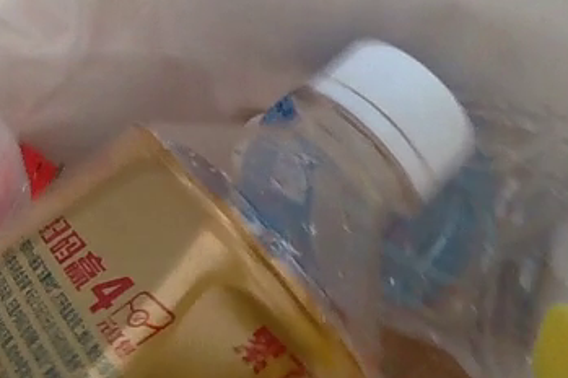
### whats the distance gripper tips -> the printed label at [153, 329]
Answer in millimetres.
9 millimetres.

